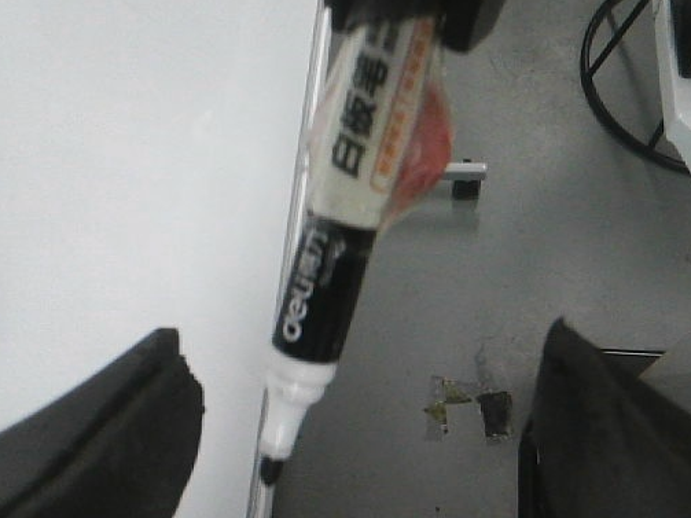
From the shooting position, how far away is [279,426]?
0.14m

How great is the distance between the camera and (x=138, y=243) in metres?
0.38

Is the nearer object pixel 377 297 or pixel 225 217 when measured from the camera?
pixel 225 217

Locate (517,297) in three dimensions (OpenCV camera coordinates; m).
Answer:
(0.294, 0.066, 1.149)

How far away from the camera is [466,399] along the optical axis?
110.0cm

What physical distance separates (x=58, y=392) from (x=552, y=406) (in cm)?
28.4

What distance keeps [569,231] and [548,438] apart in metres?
1.13

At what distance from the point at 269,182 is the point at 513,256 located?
0.79 metres

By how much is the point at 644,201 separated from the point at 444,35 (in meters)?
1.17

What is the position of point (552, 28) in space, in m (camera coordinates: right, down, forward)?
(0.421, -0.469, 1.339)

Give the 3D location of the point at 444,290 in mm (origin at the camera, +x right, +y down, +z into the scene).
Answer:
(173, 55, 1174)

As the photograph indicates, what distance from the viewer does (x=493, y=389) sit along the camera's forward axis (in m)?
1.10

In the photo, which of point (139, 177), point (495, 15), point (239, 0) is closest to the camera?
point (495, 15)

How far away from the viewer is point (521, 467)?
102.9 cm

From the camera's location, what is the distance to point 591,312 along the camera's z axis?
111.8 cm

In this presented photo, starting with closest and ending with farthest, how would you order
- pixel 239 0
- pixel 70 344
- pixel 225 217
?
pixel 70 344, pixel 225 217, pixel 239 0

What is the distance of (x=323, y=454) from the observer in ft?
3.62

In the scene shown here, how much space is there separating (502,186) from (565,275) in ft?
0.66

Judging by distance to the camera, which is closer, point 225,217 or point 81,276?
point 81,276

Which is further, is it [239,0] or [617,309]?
[617,309]

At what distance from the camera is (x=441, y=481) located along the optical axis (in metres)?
1.06

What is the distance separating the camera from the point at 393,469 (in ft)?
3.54

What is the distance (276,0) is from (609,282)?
83.7 centimetres
